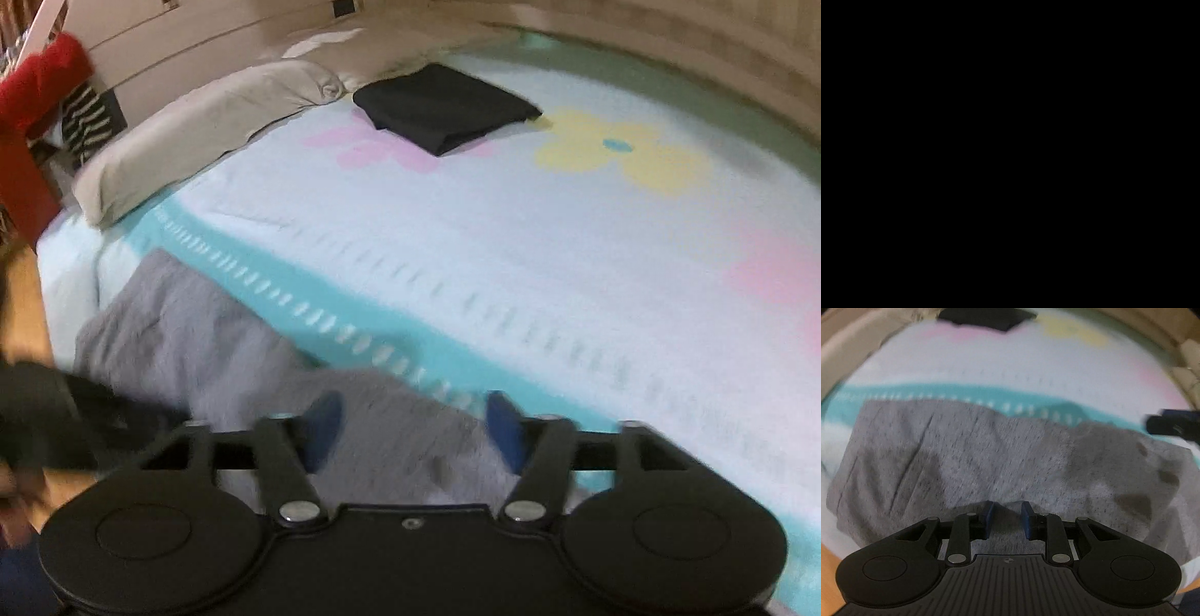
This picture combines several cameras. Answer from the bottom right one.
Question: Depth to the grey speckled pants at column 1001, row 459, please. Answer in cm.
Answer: 17.8 centimeters

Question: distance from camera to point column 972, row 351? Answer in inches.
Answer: 12.9 inches

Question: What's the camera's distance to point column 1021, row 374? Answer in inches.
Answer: 11.5 inches

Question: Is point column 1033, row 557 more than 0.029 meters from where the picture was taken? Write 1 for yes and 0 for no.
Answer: 1

